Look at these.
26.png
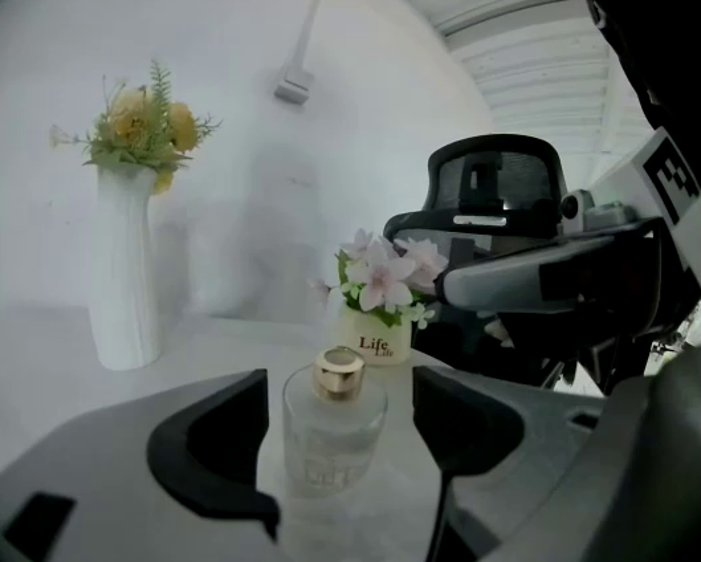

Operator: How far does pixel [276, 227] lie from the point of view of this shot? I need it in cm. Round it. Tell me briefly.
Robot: Estimated at 47 cm.
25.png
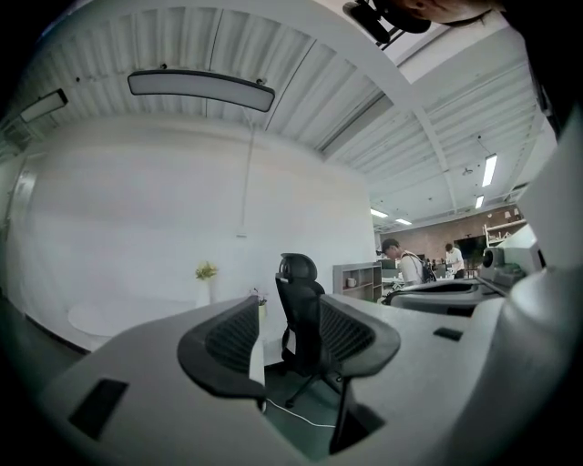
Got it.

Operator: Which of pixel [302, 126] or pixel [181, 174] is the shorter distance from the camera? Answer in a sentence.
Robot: Pixel [181, 174] is in front.
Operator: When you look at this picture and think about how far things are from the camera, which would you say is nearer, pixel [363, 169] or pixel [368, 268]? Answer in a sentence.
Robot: Pixel [368, 268] is closer to the camera.
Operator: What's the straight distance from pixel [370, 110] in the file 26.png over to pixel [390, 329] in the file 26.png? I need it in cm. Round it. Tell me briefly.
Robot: Roughly 72 cm in a straight line.
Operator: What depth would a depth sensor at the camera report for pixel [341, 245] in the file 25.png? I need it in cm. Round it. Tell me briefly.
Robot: Estimated at 163 cm.
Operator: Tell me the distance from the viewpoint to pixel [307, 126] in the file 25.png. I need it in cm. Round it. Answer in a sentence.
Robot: It's roughly 142 cm from the lens.
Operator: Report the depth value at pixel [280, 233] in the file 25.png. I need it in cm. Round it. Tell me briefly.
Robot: Around 127 cm.
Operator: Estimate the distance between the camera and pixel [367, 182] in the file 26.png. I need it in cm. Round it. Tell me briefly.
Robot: Maybe 61 cm.
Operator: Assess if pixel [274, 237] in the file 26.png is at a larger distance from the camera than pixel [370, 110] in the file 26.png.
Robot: No
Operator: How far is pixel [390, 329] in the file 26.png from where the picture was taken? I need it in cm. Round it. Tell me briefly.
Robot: 24 cm from the camera.
